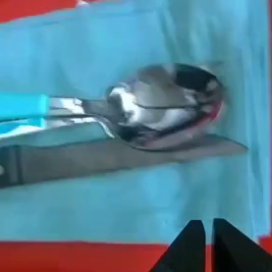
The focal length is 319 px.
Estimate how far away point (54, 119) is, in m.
0.161
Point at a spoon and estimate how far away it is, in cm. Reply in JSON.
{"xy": [169, 97], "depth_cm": 15.0}
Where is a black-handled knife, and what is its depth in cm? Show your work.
Pixel: (52, 166)
Opposite edges: (46, 147), (51, 179)
Apparent size = sqrt((51 - 46)^2 + (179 - 147)^2) = 32 px
Real size: about 1.7 cm
Depth = focal length * real size / apparent size = 319 * 1.7 / 32 = 16.9 cm
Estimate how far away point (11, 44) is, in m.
0.169
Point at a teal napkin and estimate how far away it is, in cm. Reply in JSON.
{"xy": [101, 198], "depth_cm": 15.9}
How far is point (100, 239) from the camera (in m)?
0.161
